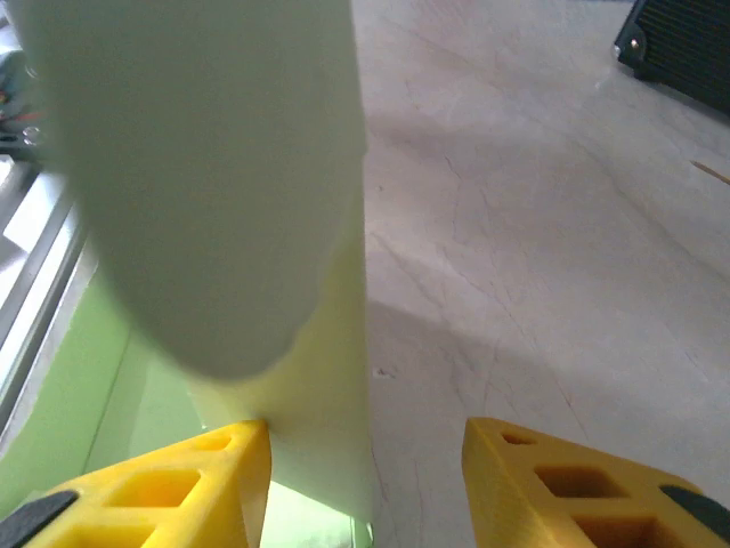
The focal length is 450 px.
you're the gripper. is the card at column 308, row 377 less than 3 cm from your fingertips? yes
